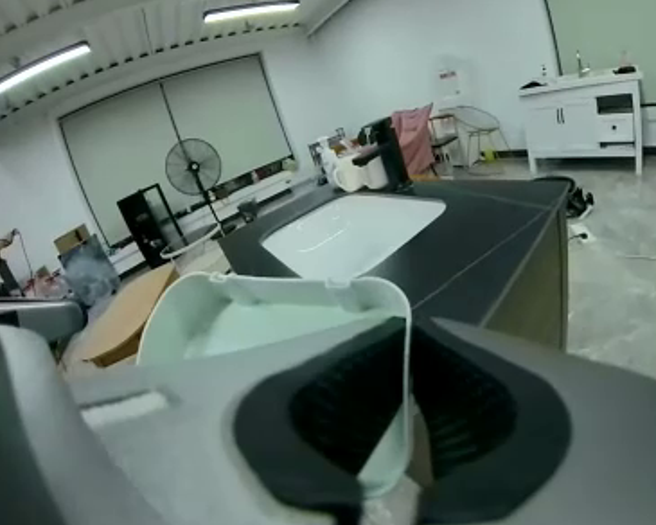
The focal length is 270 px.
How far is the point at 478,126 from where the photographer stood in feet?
8.066

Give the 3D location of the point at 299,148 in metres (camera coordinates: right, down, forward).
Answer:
(-0.613, -2.071, 4.887)

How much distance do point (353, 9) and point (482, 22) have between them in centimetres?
223.5

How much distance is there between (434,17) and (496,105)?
1.352m

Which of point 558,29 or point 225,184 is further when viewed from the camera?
point 225,184

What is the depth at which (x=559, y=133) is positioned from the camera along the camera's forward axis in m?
1.523

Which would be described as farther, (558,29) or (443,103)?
(443,103)

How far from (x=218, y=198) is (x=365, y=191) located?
4.165m

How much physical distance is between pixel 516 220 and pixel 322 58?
531.4 cm

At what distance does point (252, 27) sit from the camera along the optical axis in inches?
138.68

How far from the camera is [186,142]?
3677 mm

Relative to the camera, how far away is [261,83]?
421.8 centimetres

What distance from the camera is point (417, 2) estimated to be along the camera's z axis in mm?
2158

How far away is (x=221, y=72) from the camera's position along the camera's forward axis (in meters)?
3.892

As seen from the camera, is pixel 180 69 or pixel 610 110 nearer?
pixel 610 110

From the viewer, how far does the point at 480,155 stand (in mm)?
2579

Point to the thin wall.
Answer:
(408,394)

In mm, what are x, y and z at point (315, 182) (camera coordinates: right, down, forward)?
(-259, -1379, 4751)
